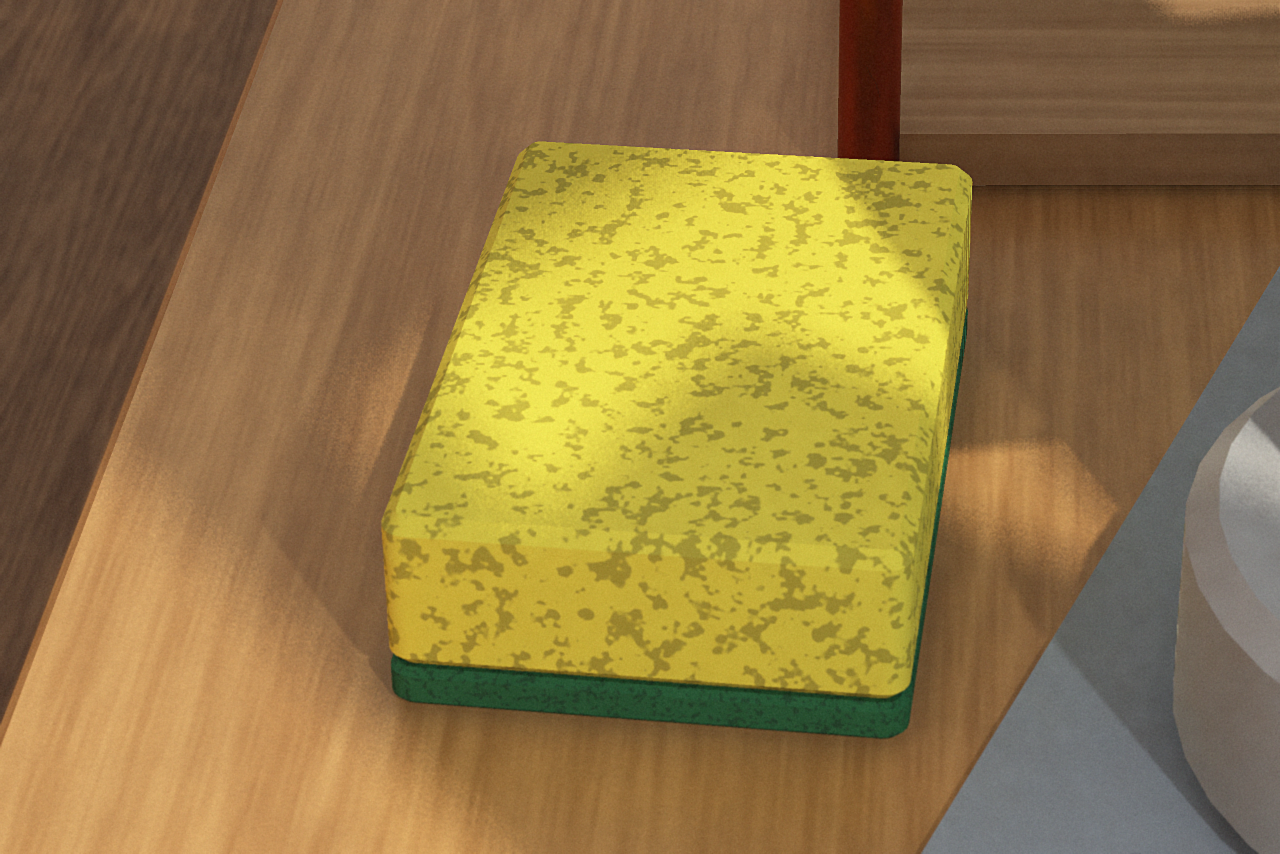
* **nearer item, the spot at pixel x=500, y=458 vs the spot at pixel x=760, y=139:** spot at pixel x=500, y=458
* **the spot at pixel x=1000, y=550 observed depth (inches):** 20.8
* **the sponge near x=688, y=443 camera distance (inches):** 19.6
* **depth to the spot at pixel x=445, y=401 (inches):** 20.0
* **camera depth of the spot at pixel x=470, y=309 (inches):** 20.9
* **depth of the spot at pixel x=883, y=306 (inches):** 20.8
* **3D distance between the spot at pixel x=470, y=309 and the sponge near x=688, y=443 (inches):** 1.9
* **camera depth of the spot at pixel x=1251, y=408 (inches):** 19.6
